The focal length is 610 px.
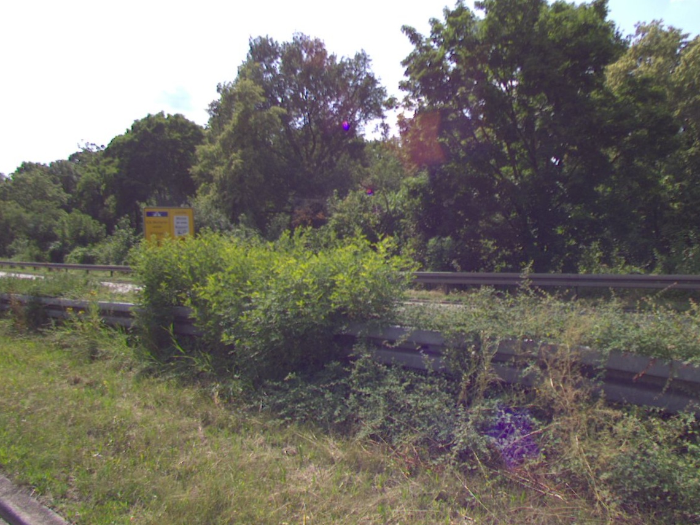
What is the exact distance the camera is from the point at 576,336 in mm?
3478

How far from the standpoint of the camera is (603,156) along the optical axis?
1653 cm

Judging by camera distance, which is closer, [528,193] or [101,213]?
[528,193]

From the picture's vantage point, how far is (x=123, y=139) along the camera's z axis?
259 ft

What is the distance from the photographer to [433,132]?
18518 millimetres

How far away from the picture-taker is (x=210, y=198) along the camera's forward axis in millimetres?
40879

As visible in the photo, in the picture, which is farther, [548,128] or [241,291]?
[548,128]

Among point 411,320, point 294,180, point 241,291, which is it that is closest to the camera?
point 411,320

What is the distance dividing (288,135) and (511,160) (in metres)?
28.7

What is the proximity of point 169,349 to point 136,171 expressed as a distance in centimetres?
6883

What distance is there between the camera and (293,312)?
512 centimetres

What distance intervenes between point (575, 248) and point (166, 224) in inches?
856

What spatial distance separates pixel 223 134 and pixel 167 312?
41689mm

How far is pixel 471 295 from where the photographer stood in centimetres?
476

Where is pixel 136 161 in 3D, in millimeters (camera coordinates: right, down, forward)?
(-23922, -11061, 70824)

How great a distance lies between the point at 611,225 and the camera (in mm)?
18059

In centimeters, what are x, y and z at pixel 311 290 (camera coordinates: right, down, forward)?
(-32, 22, 514)

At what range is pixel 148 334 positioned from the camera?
686 centimetres

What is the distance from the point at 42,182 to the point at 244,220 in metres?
55.4

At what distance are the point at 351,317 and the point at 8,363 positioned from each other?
5389 millimetres

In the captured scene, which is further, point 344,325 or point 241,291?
point 241,291

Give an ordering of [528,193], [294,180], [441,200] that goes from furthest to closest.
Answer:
[294,180] → [441,200] → [528,193]

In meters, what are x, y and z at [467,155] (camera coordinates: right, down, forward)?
(3.63, -3.19, 18.63)
